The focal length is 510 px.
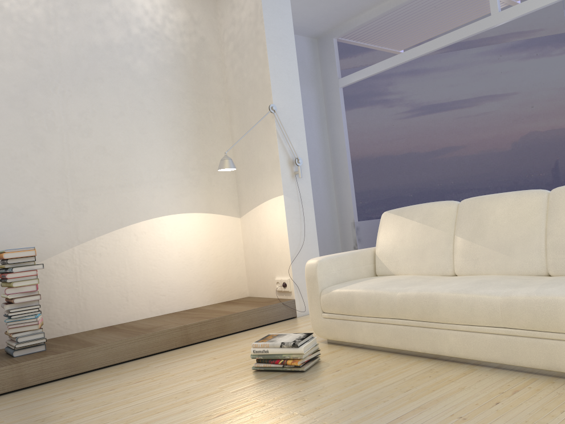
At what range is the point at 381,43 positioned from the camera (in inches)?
310

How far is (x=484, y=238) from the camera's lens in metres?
3.05

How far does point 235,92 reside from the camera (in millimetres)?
4942

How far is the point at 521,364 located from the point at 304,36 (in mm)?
6173

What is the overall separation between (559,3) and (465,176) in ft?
13.4

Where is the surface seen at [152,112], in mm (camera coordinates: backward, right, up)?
(-4540, -1164, 889)

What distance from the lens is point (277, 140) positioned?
4.50 metres

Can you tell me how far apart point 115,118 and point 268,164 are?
1379 millimetres

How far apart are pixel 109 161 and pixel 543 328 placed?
3.43 metres

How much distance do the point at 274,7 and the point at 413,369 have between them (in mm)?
3446

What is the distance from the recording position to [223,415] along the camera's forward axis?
88.3 inches

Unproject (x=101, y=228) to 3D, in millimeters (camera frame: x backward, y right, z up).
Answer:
(-4154, -1486, -136)

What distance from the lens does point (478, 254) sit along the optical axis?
3059 mm

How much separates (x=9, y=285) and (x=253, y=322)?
5.93ft

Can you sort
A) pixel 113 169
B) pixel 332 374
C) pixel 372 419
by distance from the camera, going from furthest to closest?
pixel 113 169 → pixel 332 374 → pixel 372 419

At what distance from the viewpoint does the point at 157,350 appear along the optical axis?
3.61 metres

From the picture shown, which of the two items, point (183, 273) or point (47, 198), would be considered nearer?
point (47, 198)

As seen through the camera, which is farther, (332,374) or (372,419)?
(332,374)

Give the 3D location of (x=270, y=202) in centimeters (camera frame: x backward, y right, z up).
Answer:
(-463, -11, 9)

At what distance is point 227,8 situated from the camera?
4.96 m

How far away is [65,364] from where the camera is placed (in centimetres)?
322

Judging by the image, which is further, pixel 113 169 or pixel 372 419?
pixel 113 169

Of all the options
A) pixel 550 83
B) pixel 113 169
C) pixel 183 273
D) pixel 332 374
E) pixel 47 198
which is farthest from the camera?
pixel 550 83
